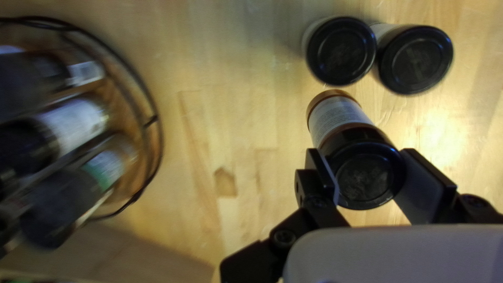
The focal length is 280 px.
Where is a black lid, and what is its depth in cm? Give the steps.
Location: (341, 50)
Endpoints: (319, 27), (364, 75)
Size in pixels = √((364 - 319)² + (75 - 27)²) = 66 px
Physical size ≈ 4.2 cm
Depth = focal length · physical size / size in pixels = 280 · 4.2 / 66 = 17.8 cm
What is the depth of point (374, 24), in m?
0.260
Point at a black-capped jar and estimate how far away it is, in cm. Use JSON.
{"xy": [364, 158], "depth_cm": 14.9}
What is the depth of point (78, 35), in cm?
27.7
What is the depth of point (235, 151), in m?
0.340
